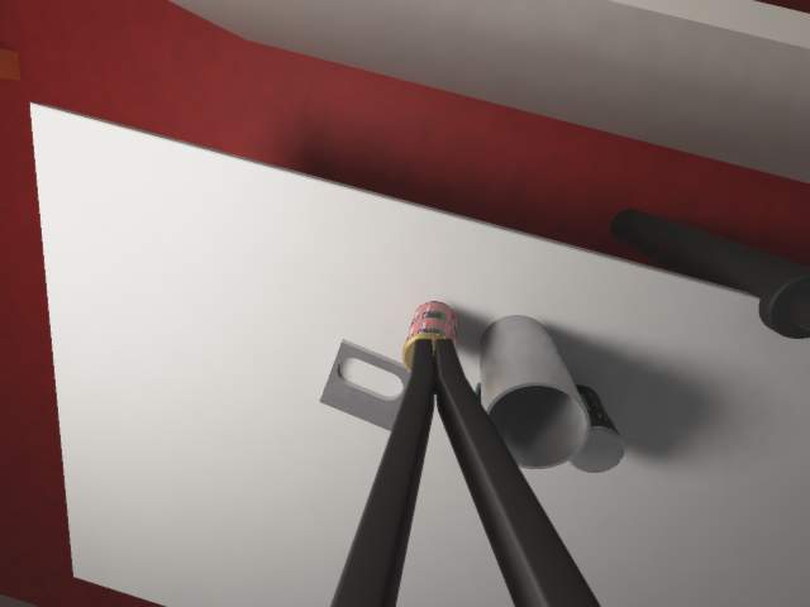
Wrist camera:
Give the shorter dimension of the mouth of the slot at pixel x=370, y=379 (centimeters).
5.2
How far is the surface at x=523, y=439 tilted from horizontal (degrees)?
90
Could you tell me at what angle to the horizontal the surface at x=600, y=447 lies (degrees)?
0
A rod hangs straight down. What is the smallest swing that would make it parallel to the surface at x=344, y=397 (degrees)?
90
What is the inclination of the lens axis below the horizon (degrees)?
68
